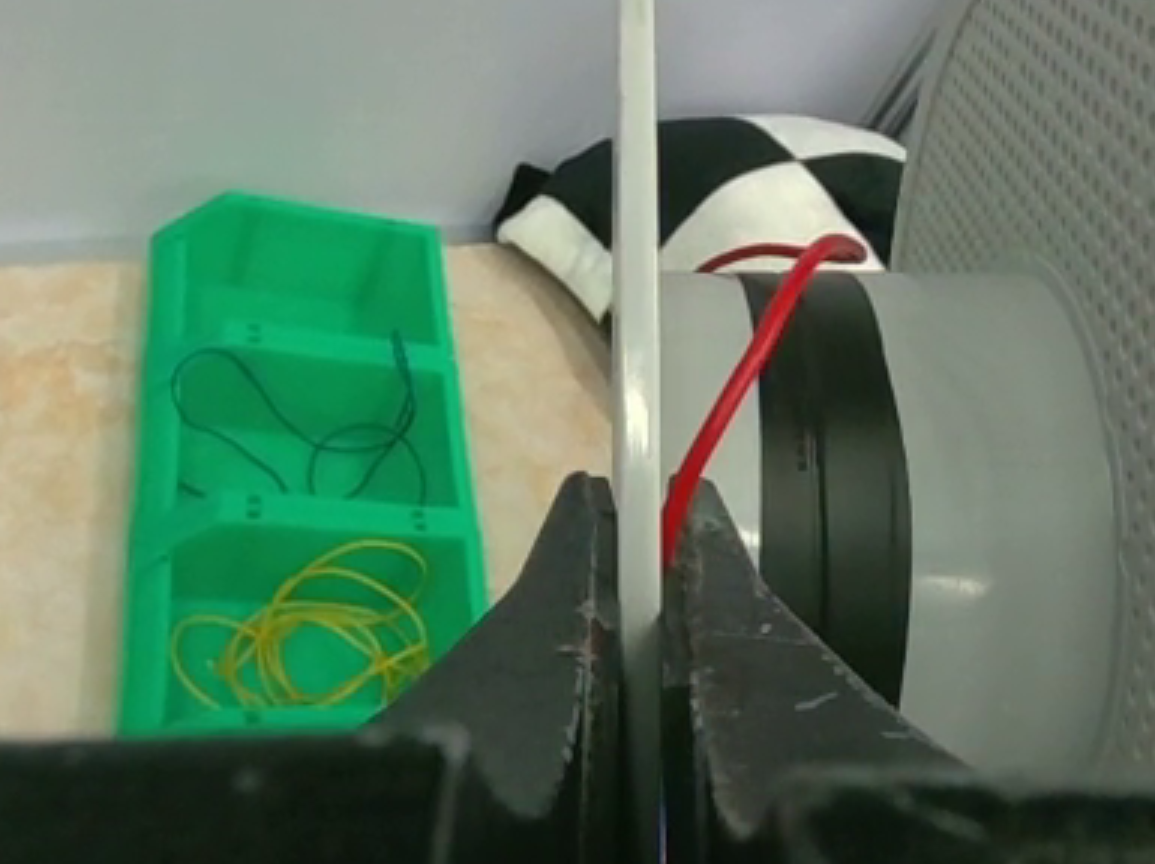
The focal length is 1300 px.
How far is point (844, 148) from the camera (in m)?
0.961
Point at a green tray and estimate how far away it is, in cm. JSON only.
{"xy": [295, 343], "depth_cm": 76.3}
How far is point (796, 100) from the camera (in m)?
1.123
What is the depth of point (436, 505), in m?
0.761
